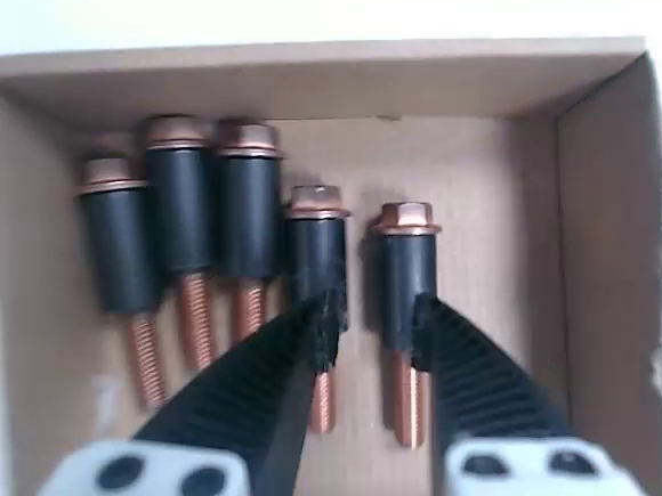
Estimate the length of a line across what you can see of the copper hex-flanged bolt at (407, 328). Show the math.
Physical span ~ 7.7 cm
Opposite edges: (407, 202), (407, 446)
Span in pixels = 446 - 202 = 244 px
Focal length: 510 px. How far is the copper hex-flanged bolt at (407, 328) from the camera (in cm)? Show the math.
Distance = focal length * physical span / span in pixels = 510 * 7.7 / 244 = 16.1 cm
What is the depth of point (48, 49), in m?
0.161
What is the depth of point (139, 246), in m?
0.146
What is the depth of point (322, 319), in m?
0.122
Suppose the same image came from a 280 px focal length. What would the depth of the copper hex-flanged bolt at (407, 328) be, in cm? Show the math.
Distance = focal length * physical span / span in pixels = 280 * 7.7 / 244 = 8.8 cm
